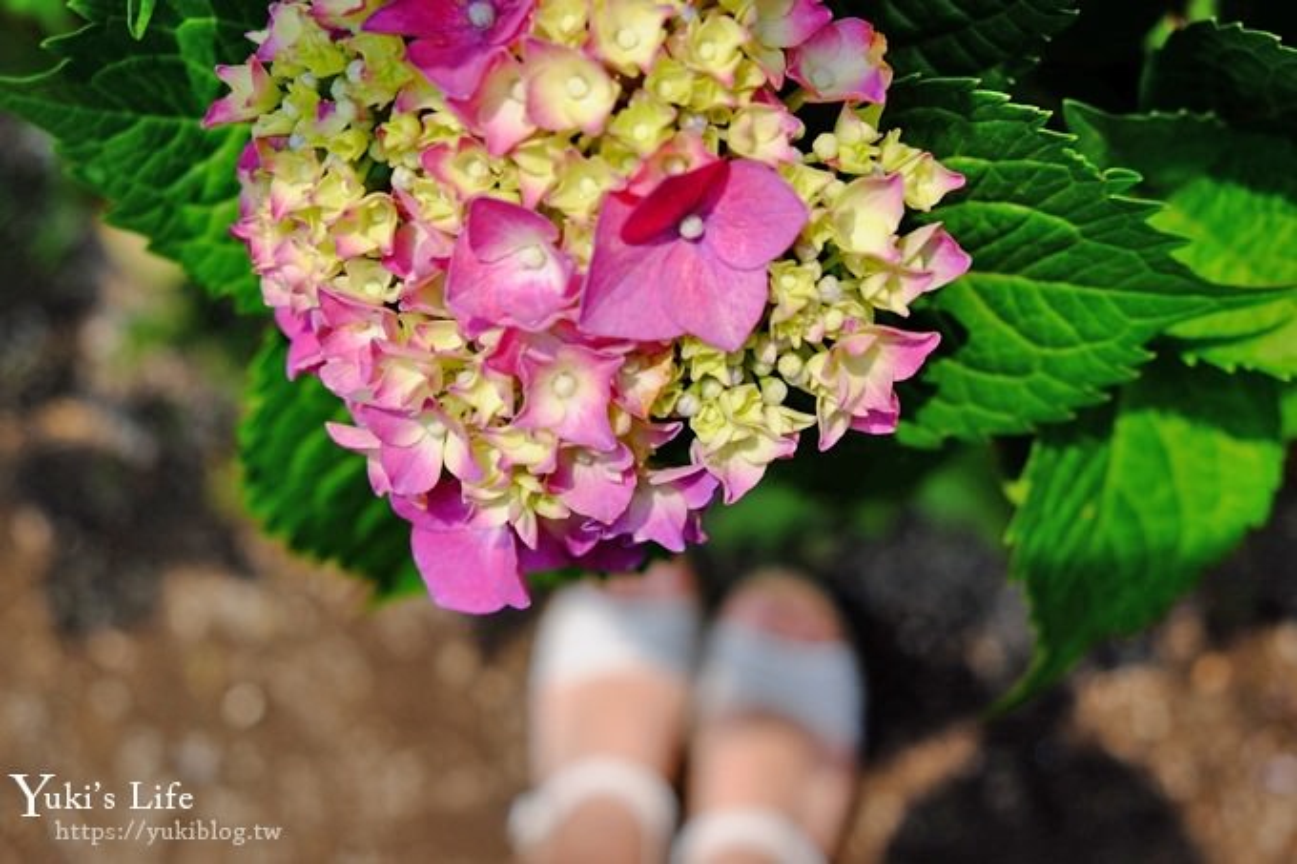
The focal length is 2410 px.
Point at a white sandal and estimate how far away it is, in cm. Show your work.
Location: (590, 786)
Endpoints: (510, 807), (674, 798)
Size in the image = sqrt((674 - 510)**2 + (807 - 798)**2) = 164 px
Physical size ~ 7.3 cm
Distance = focal length * physical size / size in the image = 2410 * 7.3 / 164 = 107.3 cm
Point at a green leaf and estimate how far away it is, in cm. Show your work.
Location: (1032, 271)
Endpoints: (998, 96), (1063, 416)
Size in the image = sqrt((1063 - 998)**2 + (416 - 96)**2) = 327 px
Physical size ~ 7.3 cm
Distance = focal length * physical size / size in the image = 2410 * 7.3 / 327 = 53.8 cm
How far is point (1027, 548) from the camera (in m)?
0.612
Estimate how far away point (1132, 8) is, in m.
0.596
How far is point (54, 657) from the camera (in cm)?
107.7
